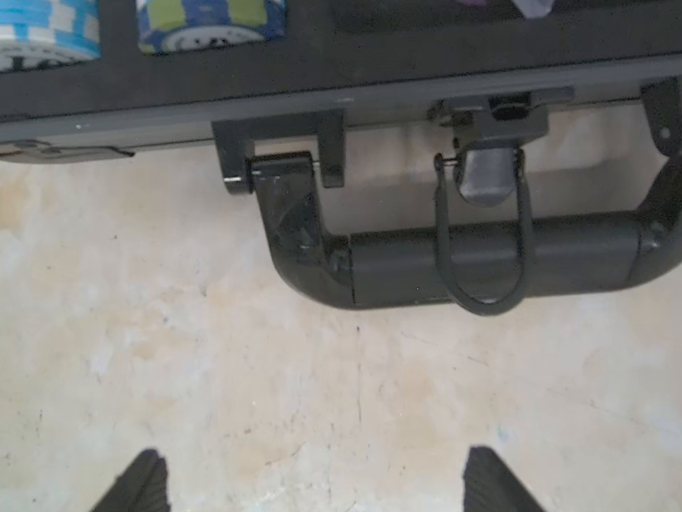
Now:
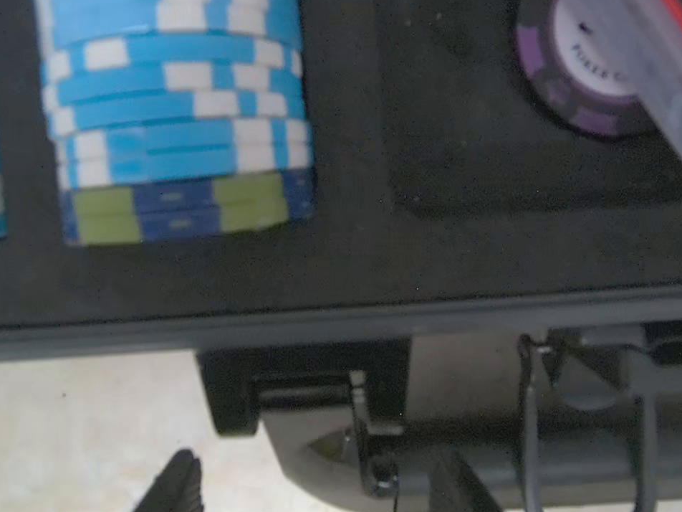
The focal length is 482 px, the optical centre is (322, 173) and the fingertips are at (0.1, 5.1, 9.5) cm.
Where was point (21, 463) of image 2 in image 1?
[81, 289]
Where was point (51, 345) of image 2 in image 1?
[125, 120]
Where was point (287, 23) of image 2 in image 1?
out of view
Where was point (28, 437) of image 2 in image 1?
[87, 269]
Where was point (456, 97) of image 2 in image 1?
out of view
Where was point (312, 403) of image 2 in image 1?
[285, 169]
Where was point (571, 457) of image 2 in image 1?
[474, 246]
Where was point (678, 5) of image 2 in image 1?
out of view
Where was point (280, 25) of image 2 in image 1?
out of view
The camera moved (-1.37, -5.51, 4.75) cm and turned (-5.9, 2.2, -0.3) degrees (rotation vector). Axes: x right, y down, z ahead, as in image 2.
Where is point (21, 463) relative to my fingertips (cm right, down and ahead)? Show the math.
Same point in image 1: (81, 289)
Lens distortion: small
Corrected for the turn = (81, 289) rotated by (5.9, -2.2, 0.3) degrees = (62, 238)
Shift in y = 238 - 463 = -225 px
Pixels from centre = 238 - 173 = 65 px
Depth = (focal length * move down - pixels from centre * move ahead) / shift = (482 * (-5.51) - 65 * 4.75) / (-225) = (-2655.82 - 308.75) / (-225) = -2964.57 / (-225) = 13.2 cm
Right of the camera: about -8.3 cm
Down from the camera: about 7.4 cm
Offset = (right, down, depth) - fingertips = (-8.3, 7.4, 13.2) - (0.1, 5.1, 9.5) = (-8.4, 2.3, 3.7) cm
Would the fingertips close on that exact spot? no
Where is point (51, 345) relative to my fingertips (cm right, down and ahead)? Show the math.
Same point in image 1: (125, 120)
Lens distortion: small
Corrected for the turn = (125, 120) rotated by (5.9, -2.2, 0.3) degrees = (100, 67)
Shift in y = 67 - 345 = -278 px
Pixels from centre = 67 - 173 = -106 px
Depth = (focal length * move down - pixels from centre * move ahead) / shift = (482 * (-5.51) - (-106) * 4.75) / (-278) = (-2655.82 - (-503.5)) / (-278) = -2152.32 / (-278) = 7.7 cm
Right of the camera: about -4.4 cm
Down from the camera: about 2.6 cm
Offset = (right, down, depth) - fingertips = (-4.4, 2.6, 7.7) - (0.1, 5.1, 9.5) = (-4.5, -2.5, -1.8) cm
Would the fingertips close on that exact spot? no
